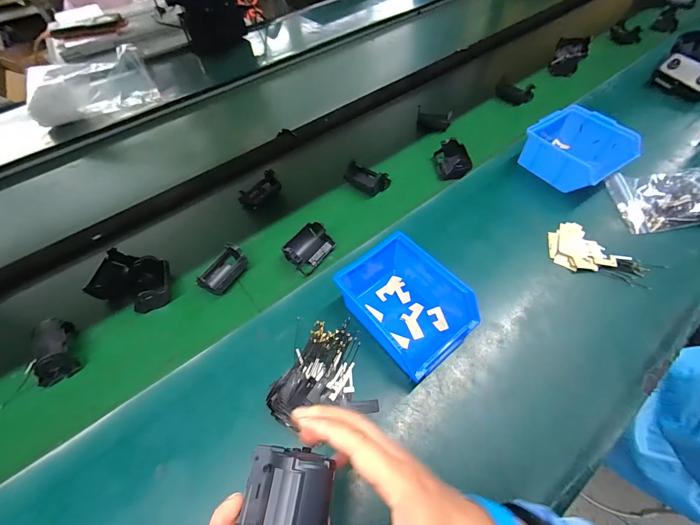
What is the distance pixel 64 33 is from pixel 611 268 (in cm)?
144.2

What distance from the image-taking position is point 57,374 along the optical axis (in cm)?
39.2

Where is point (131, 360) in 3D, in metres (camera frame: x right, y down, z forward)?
(-0.290, 0.130, 0.422)

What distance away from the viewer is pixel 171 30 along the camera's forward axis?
3.468 feet

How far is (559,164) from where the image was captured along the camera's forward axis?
0.489 metres

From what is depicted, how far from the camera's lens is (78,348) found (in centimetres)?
41.1

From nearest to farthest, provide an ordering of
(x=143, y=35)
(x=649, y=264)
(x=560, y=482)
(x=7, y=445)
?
(x=560, y=482), (x=7, y=445), (x=649, y=264), (x=143, y=35)

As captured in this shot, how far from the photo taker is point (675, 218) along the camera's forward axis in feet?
1.500

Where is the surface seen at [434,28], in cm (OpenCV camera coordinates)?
(35.7, -98.5, 133.5)

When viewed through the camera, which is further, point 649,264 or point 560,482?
point 649,264

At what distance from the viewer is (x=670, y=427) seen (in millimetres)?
547

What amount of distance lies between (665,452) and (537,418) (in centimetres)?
44.2

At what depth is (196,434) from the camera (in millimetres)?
340

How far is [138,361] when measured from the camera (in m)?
0.423

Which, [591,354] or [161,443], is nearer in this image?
[161,443]

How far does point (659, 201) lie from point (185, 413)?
2.333ft

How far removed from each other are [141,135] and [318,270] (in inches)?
23.34

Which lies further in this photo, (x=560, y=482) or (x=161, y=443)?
(x=161, y=443)

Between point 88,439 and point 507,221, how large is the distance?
1.966ft

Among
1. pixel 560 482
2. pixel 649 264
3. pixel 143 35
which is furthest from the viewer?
pixel 143 35

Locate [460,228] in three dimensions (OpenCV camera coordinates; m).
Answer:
(0.174, -0.053, 0.500)

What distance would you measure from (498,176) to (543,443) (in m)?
0.404

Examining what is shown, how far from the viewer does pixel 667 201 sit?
0.477m
